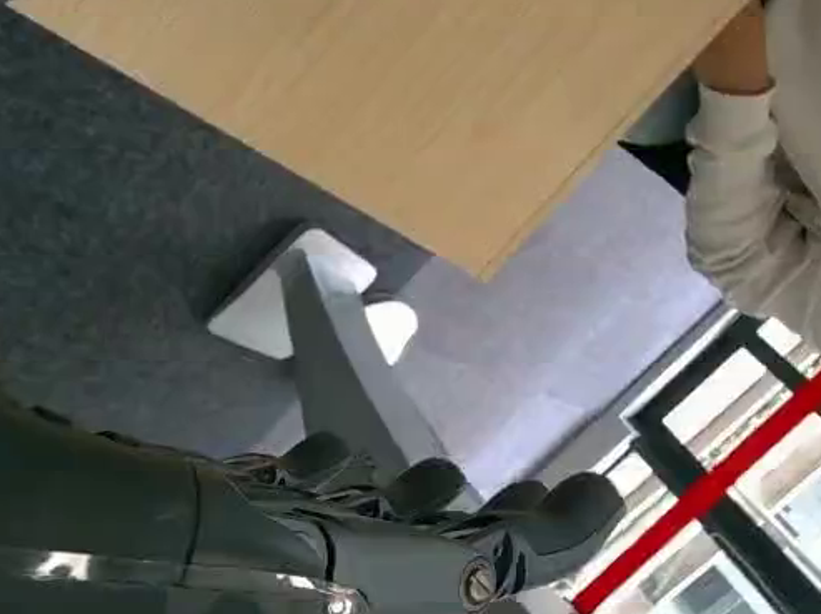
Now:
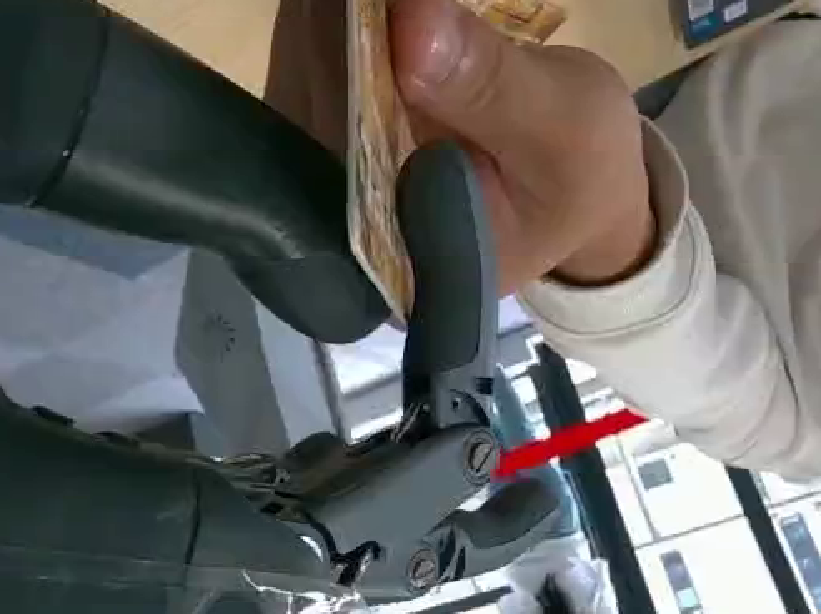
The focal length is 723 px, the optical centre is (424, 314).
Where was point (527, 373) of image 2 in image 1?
[634, 456]
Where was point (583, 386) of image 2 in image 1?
[697, 448]
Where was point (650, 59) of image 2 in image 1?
out of view
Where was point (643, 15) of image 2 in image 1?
out of view
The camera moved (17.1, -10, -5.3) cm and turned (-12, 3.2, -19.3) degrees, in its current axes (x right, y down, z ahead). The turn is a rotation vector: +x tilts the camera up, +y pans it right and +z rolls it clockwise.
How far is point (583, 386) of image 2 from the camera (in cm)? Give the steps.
In image 1: (697, 448)
Lens distortion: small
With the camera's turn undone = (697, 448) rotated by (12, -3.2, 19.3) degrees = (614, 369)
Disparity in x = 614 - 583 = 31 px
Pixels from centre = 614 - 424 = 190 px
Depth = (focal length × move right - pixels from centre × move ahead) / disparity = (723 × 17.1 - 190 × (-5.3)) / 31 = (12363.3 - (-1007)) / 31 = 13370.3 / 31 = 431.3 cm
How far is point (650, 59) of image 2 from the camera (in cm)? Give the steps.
In image 1: out of view, so can't triangulate
Depth by eye ≈ 56.7 cm
